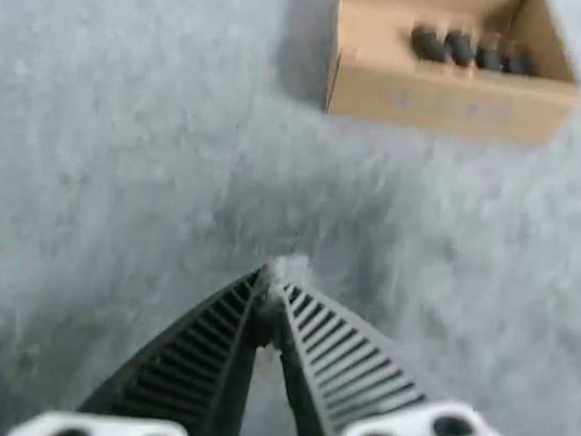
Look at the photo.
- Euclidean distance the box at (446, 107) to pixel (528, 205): 76 mm
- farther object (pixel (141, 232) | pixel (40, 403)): pixel (141, 232)
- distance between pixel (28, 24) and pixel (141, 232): 182 mm
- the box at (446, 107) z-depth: 302 mm
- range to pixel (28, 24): 322 mm
